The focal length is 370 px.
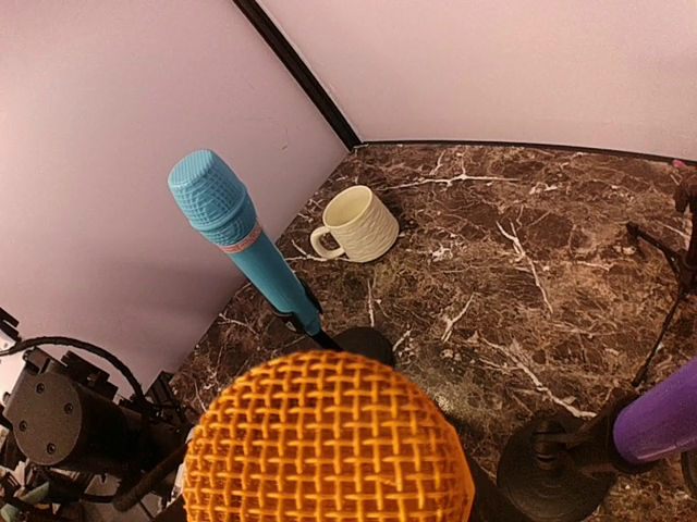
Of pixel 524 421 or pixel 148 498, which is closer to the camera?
pixel 524 421

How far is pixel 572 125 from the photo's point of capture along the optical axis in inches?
19.02

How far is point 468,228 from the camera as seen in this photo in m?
0.521

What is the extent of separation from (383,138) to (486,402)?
0.674 metres

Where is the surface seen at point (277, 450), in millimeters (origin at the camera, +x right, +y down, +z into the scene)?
(-11, 34, 61)

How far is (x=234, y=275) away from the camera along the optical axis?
81.9 centimetres

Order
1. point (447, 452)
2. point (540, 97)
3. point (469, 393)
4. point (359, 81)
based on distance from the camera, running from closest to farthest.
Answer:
point (447, 452)
point (469, 393)
point (540, 97)
point (359, 81)

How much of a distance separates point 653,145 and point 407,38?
0.437 m

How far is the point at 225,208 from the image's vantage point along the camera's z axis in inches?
8.95

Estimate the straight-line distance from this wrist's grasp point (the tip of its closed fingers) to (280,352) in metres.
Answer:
0.506

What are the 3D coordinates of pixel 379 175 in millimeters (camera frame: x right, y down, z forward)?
(83, -174, 742)

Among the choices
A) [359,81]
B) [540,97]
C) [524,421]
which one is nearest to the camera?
[524,421]

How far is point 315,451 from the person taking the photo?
61 mm

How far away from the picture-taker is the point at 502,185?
53.1 cm

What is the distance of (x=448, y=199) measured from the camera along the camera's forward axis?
1.916ft

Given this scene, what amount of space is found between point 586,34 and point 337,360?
1.733ft

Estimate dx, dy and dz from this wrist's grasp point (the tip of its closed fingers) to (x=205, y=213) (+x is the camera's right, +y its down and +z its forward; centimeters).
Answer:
(-8.4, -8.2, 12.9)

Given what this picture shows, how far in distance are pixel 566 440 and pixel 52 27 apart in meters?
0.895

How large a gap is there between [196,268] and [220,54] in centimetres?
46.3

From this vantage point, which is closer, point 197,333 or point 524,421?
point 524,421

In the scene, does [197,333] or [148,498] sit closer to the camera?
[148,498]

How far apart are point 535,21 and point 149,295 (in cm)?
83.2

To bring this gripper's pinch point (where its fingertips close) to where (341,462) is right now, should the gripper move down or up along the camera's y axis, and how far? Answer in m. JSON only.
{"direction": "up", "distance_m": 0.017}

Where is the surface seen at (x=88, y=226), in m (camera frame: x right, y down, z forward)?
(-0.477, -0.066, 0.602)

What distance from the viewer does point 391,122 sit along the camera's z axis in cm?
78.7

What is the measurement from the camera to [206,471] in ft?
0.194

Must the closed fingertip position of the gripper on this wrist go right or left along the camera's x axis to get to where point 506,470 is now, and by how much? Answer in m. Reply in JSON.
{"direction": "right", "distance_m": 0.158}
